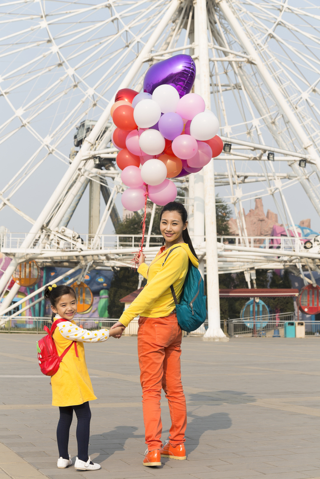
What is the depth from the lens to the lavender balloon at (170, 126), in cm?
597.7
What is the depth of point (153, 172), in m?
6.047
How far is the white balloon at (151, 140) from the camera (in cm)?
602.7
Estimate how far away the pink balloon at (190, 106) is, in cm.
609.8
